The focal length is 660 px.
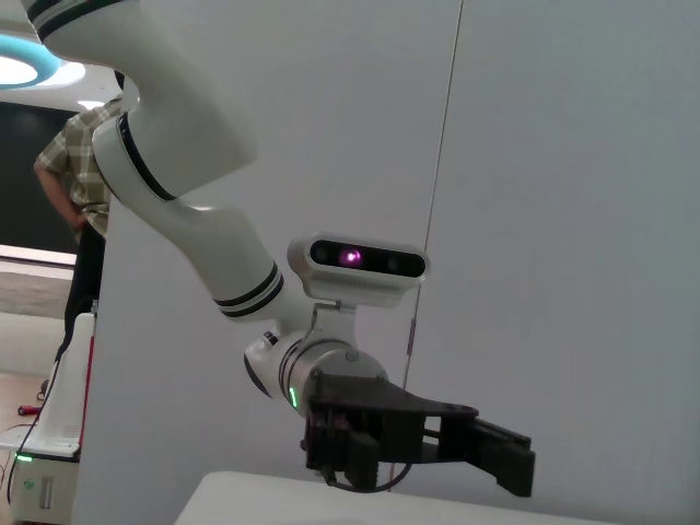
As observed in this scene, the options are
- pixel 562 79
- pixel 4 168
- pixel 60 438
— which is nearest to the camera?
pixel 562 79

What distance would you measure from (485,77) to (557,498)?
49.0cm

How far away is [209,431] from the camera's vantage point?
77.9cm

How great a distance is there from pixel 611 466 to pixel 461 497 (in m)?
0.178

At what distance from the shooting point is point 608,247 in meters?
0.755

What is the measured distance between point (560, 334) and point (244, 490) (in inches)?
15.34

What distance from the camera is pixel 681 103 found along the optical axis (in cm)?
74.5

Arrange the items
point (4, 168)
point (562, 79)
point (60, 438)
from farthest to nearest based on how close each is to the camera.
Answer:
point (4, 168) → point (60, 438) → point (562, 79)

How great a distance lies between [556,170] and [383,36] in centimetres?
24.4

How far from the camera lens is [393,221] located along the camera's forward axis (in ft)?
2.469

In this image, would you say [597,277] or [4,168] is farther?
[4,168]

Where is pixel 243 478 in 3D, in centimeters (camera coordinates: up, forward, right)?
(-23.3, 72.5, -12.4)

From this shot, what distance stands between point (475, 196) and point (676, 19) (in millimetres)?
293

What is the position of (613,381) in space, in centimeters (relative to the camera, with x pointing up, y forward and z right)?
(-13.4, 76.7, 29.3)

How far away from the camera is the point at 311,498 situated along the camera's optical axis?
70.5 centimetres

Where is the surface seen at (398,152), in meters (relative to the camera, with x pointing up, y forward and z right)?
(0.127, 0.747, 0.047)

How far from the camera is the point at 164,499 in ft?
2.590

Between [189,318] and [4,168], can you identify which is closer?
[189,318]

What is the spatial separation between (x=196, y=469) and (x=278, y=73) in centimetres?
46.8

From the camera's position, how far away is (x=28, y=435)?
6.605 ft

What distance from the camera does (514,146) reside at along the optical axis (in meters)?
0.747

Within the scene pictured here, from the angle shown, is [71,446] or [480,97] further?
[71,446]

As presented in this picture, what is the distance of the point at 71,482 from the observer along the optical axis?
2.016 metres
